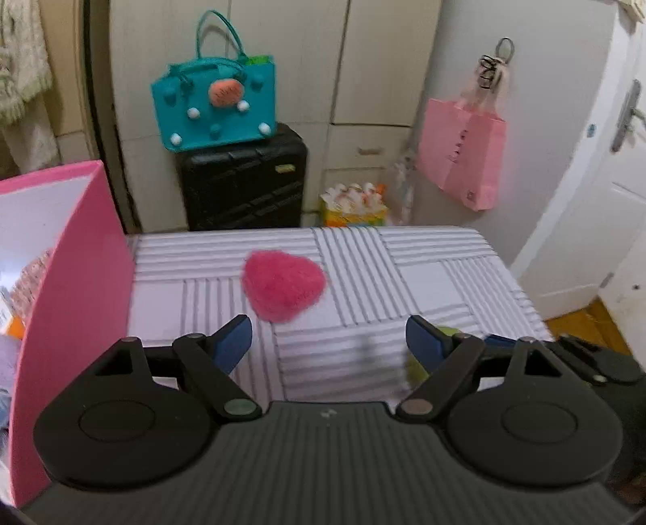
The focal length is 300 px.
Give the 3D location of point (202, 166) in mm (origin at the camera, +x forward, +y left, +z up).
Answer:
(682, 305, 203)

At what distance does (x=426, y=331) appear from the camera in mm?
119

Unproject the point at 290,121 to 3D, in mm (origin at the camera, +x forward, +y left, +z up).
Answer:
(916, 115, 414)

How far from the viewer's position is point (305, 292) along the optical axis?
0.219 m

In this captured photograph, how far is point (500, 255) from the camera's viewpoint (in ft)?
2.478

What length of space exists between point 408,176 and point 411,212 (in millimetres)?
148

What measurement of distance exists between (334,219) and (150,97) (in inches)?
30.42

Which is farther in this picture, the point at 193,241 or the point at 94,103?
the point at 94,103

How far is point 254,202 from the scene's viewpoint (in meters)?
0.807

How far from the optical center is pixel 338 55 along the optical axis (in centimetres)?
80.3

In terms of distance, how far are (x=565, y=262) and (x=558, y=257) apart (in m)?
0.078

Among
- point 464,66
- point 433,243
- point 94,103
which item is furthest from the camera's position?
point 464,66

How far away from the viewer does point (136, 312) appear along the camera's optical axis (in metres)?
0.207

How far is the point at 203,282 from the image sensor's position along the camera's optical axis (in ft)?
0.798

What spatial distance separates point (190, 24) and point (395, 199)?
0.940m

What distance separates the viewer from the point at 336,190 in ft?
3.845

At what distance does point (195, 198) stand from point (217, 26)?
493mm

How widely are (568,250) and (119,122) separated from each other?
144.3 centimetres

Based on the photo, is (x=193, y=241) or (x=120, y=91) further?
(x=120, y=91)

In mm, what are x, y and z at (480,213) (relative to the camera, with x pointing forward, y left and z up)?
(813, -460, 107)

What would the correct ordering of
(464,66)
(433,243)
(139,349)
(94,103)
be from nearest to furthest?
(139,349)
(433,243)
(94,103)
(464,66)

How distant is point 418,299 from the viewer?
26.5 cm

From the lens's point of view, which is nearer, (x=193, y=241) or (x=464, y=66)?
(x=193, y=241)
